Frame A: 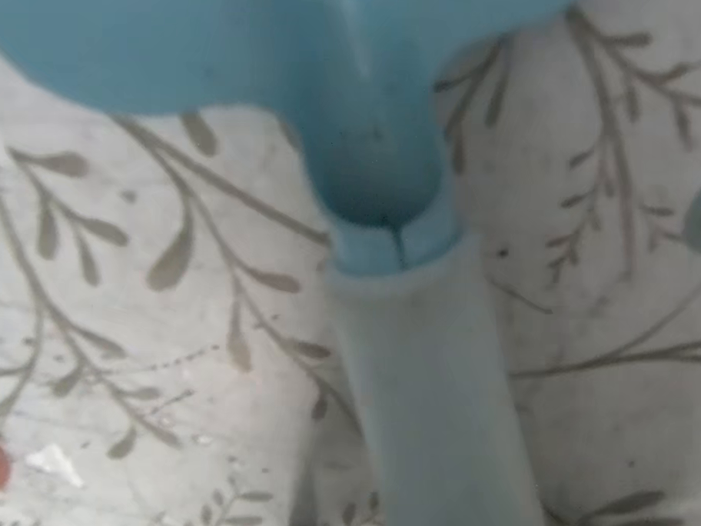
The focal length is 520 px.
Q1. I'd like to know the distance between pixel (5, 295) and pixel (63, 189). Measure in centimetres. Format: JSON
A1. {"result_cm": 2.0}

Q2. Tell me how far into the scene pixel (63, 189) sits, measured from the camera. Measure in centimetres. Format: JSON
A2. {"result_cm": 8.0}

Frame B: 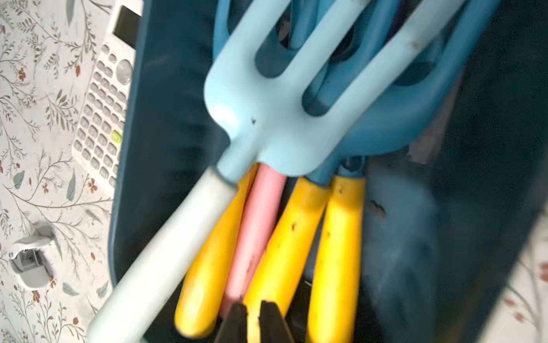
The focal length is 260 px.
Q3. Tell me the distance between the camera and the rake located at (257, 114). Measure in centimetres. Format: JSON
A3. {"result_cm": 10.8}

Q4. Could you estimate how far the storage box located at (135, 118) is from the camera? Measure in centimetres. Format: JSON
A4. {"result_cm": 13.6}

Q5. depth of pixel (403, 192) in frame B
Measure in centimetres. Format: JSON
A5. {"result_cm": 15.0}

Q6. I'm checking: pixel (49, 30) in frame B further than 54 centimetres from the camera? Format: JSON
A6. {"result": false}

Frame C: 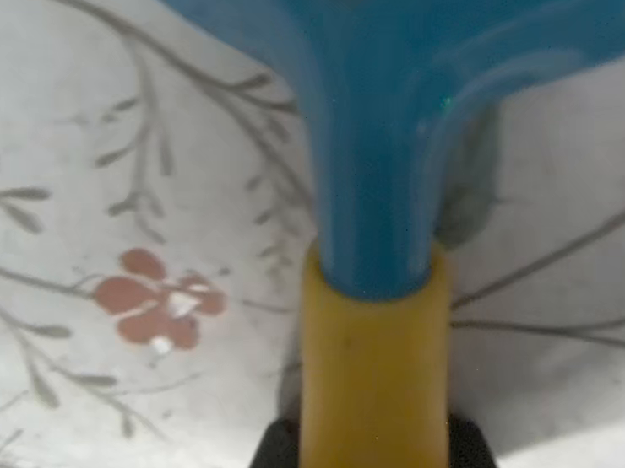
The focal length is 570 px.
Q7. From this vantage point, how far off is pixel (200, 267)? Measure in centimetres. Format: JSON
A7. {"result_cm": 9.4}

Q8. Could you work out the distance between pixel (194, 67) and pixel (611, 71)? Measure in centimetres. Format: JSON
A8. {"result_cm": 5.5}

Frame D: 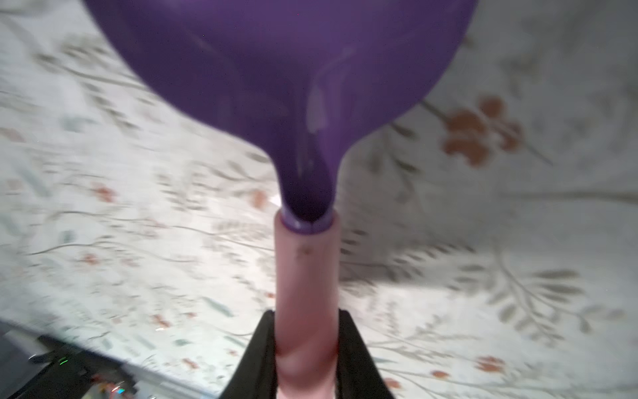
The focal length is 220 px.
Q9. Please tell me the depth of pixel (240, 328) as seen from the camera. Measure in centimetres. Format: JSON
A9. {"result_cm": 16.0}

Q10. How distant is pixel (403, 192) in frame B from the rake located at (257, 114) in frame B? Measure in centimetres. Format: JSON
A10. {"result_cm": 9.4}

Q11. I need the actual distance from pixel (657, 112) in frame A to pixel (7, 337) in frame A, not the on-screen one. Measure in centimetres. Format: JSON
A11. {"result_cm": 10.0}

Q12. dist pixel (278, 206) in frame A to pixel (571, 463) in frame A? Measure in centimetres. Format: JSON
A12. {"result_cm": 6.2}

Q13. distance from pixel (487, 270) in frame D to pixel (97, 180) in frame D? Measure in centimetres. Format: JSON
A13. {"result_cm": 19.7}

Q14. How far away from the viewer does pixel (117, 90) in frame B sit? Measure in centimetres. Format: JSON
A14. {"result_cm": 20.8}

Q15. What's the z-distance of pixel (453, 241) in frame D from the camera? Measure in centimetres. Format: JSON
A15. {"result_cm": 8.3}

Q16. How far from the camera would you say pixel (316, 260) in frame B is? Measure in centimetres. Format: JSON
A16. {"result_cm": 14.3}

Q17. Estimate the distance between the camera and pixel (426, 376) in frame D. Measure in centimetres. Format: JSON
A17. {"result_cm": 12.8}

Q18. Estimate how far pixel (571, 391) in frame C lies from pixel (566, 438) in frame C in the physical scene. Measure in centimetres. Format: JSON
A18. {"result_cm": 1.0}

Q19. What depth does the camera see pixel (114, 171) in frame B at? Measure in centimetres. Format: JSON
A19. {"result_cm": 21.8}

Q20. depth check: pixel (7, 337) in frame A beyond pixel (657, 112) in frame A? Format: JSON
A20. {"result": true}

